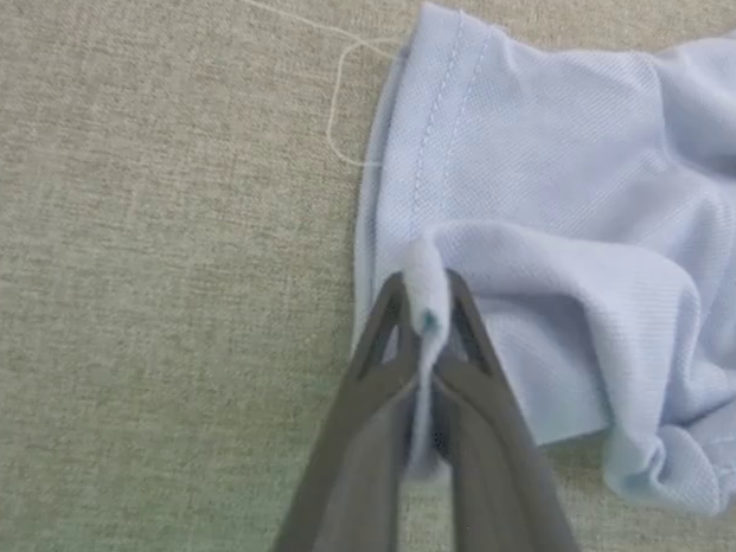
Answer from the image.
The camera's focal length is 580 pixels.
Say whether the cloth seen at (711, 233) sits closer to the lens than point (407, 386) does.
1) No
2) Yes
1)
